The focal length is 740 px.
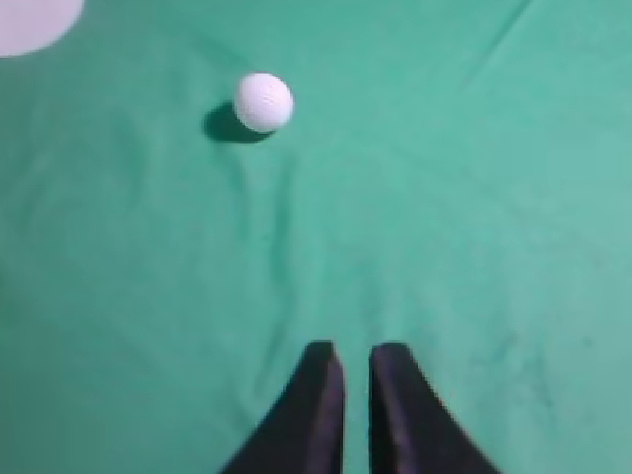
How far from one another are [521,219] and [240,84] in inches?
8.30

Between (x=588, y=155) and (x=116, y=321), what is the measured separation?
1.066 ft

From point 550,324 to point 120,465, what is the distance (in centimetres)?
25.3

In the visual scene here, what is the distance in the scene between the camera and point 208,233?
49.6 cm

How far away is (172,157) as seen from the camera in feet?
1.748

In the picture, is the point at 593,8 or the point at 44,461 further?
the point at 593,8

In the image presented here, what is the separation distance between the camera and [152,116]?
556 mm

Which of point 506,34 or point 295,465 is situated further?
point 506,34

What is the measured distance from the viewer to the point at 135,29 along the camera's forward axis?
23.90 inches

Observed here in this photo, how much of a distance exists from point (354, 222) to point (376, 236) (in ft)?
0.058

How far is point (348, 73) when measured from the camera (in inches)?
21.94

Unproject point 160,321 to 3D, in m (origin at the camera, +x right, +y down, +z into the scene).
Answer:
(-0.094, 0.051, 0.467)

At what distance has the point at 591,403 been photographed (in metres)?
0.411

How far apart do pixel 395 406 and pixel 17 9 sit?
2.051 feet

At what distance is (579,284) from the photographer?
17.63 inches

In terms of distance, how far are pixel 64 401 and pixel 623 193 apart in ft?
1.199

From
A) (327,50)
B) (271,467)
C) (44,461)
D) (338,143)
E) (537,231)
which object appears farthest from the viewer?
(327,50)

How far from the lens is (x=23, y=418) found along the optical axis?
1.458 feet

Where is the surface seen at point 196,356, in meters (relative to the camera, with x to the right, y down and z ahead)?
(-0.070, 0.070, 0.451)

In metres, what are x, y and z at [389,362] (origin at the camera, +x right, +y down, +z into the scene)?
(0.011, 0.018, 0.108)

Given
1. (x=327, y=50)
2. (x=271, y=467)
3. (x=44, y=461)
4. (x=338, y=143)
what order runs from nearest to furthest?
1. (x=271, y=467)
2. (x=44, y=461)
3. (x=338, y=143)
4. (x=327, y=50)

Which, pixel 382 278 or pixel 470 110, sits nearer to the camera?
pixel 382 278

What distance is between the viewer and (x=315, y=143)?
1.724 feet
